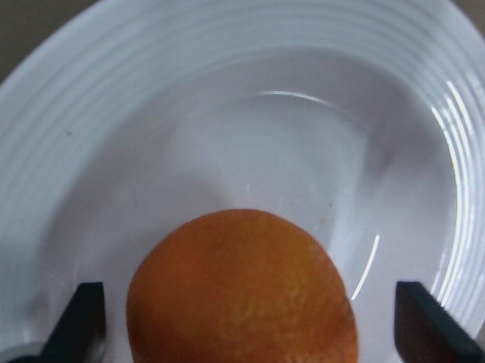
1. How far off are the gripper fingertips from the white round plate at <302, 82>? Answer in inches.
3.2 in
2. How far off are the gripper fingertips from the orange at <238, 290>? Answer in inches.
0.5 in
